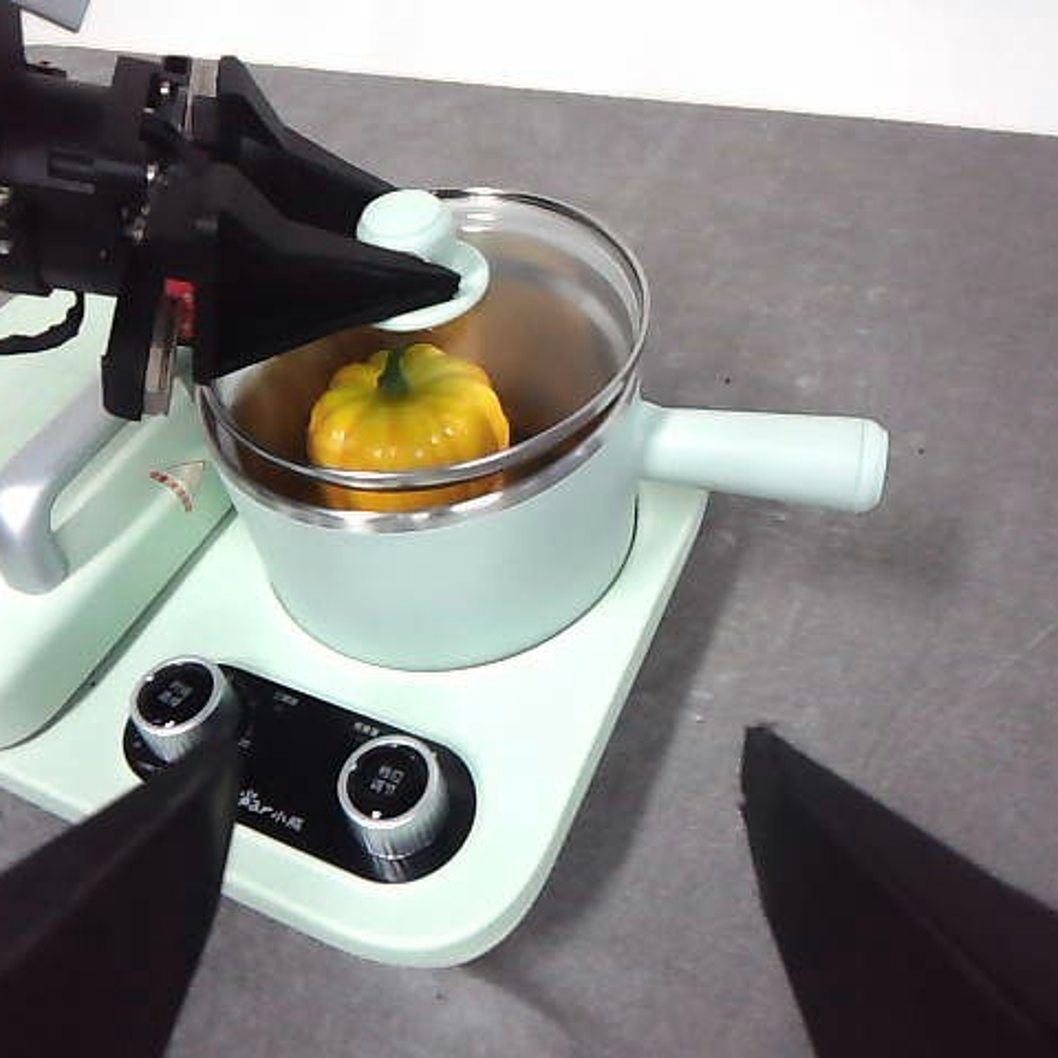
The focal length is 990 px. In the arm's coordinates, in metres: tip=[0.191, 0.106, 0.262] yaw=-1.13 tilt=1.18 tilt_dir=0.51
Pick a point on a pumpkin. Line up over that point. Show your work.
Pumpkin: at (406, 426)
Spot straight below the gripper: below the image
Error right in the image: about -0.052 m
Error up in the image: about 0.230 m
Image right, in the arm's axes = (cos(yaw), sin(yaw)) = (cos(-1.13), sin(-1.13)) = (0.427, -0.904)
Image up, in the arm's axes = (-sin(yaw), cos(yaw)) = (0.904, 0.427)
Move = error right * image right + error up * image up = -0.052 * (0.427, -0.904) + 0.230 * (0.904, 0.427) = (0.186, 0.145) m
Goal = tip + move = (0.191, 0.106) + (0.186, 0.145) = (0.377, 0.251) m
Distance to move = sqrt(0.186^2 + 0.145^2) = 0.236 m
Lined up before the move (within 0.02 m)? 0.236 >= 0.02, so no
